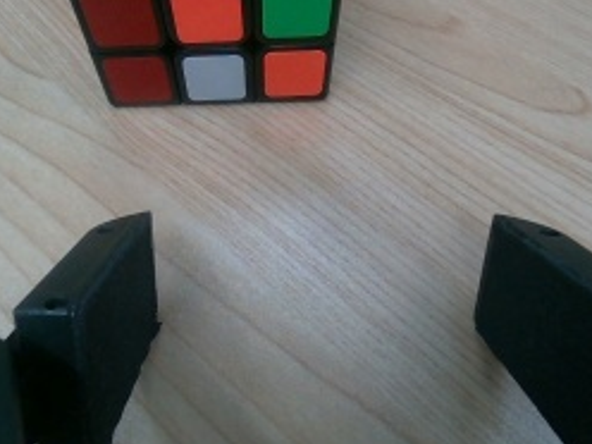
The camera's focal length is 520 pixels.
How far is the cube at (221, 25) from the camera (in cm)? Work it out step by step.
Real size ≈ 5.4 cm
Edges: (82, 25), (337, 25)
Apparent size = 337 − 82 = 255 px
Distance = focal length × real size / apparent size = 520 × 5.4 / 255 = 11.0 cm
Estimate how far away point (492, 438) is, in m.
0.093
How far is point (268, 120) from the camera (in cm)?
13.0
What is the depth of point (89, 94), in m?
0.135
